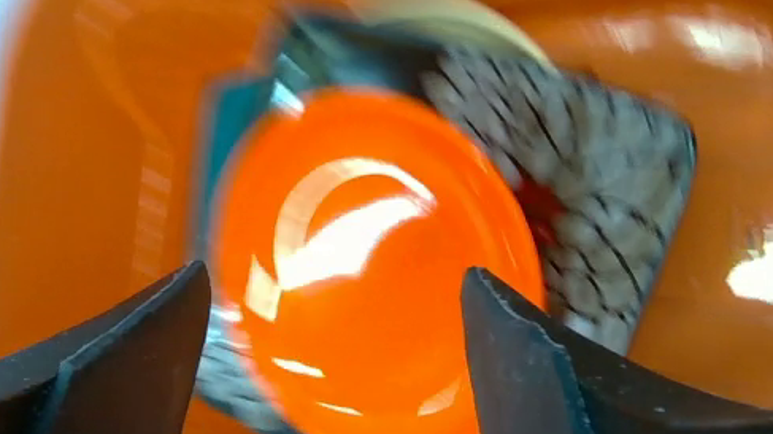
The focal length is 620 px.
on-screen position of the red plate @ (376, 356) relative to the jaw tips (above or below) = below
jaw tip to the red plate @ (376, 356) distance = 4 inches
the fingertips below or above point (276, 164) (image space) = below
